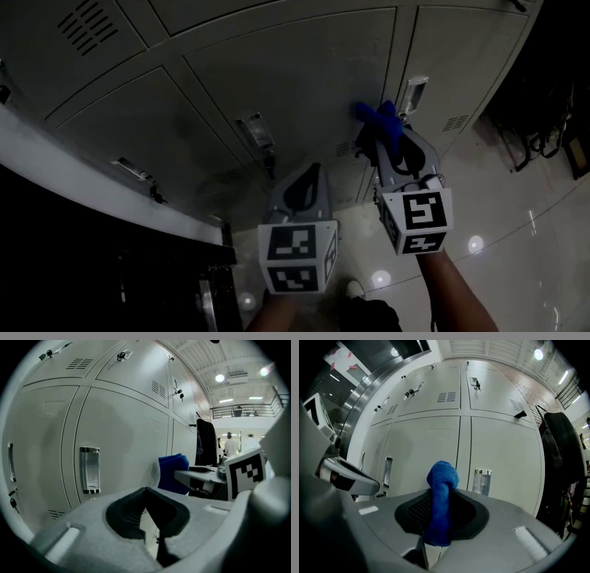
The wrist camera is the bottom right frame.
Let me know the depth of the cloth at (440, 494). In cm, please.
The cloth at (440, 494) appears at a camera distance of 7.9 cm.
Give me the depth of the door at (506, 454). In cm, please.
The door at (506, 454) lies at roughly 13.9 cm from the camera.
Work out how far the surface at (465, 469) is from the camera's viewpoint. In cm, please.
The camera sees the surface at (465, 469) at a depth of 15.3 cm.
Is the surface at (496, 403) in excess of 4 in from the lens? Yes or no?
yes
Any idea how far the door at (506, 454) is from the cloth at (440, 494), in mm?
In the real scene, the door at (506, 454) and the cloth at (440, 494) are separated by 180 mm, point to point.
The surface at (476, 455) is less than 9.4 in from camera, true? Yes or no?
yes
